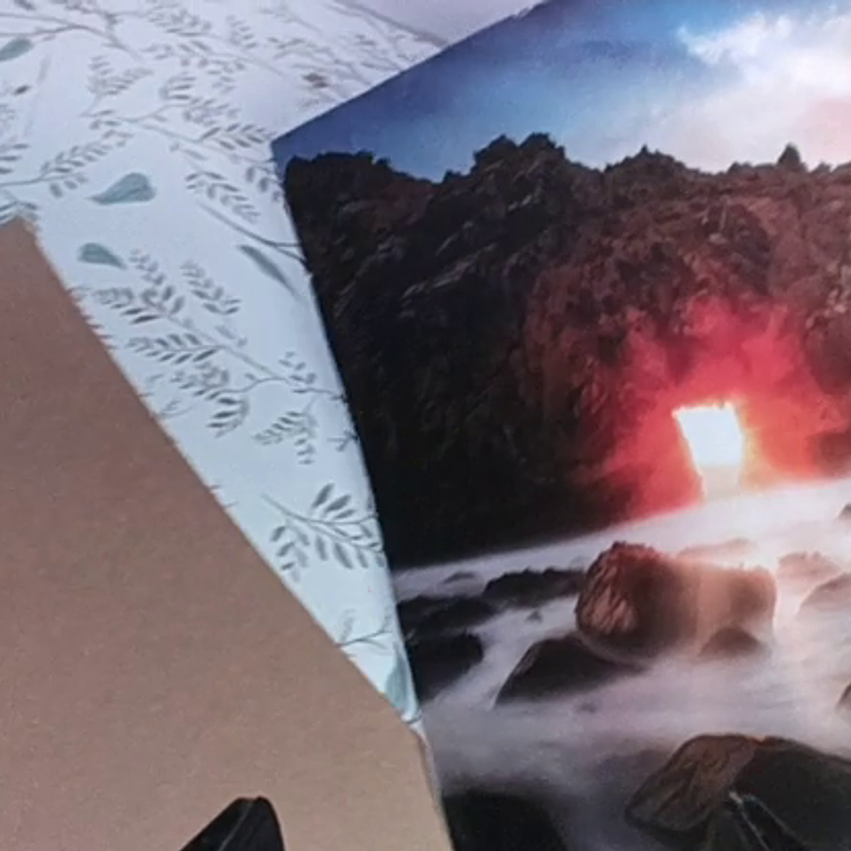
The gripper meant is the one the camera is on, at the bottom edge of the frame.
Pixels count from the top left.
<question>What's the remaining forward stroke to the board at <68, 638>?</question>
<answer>121 millimeters.</answer>
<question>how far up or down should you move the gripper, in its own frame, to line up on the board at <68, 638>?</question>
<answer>66 millimeters down.</answer>
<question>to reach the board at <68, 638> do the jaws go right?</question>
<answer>No.</answer>
